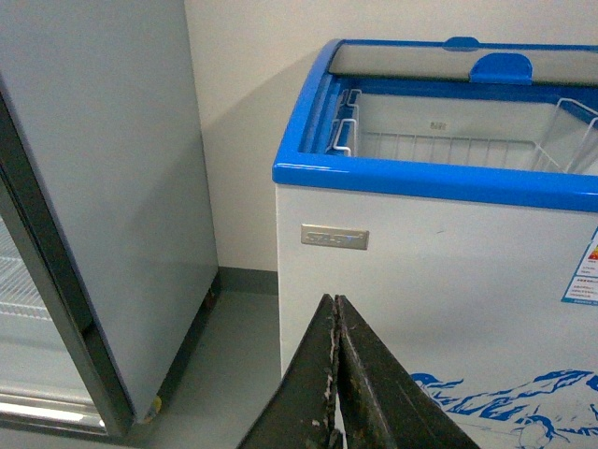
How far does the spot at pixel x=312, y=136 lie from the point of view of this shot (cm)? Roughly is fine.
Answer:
43 cm.
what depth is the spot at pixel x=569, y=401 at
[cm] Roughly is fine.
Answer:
47 cm.
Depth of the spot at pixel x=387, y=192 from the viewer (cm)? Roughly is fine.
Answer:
36 cm.
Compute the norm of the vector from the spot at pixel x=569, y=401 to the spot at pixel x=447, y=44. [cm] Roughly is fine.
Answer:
65 cm.
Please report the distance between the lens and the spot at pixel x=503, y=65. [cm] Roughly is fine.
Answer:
52 cm.
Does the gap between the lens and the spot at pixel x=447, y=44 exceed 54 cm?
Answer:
Yes.
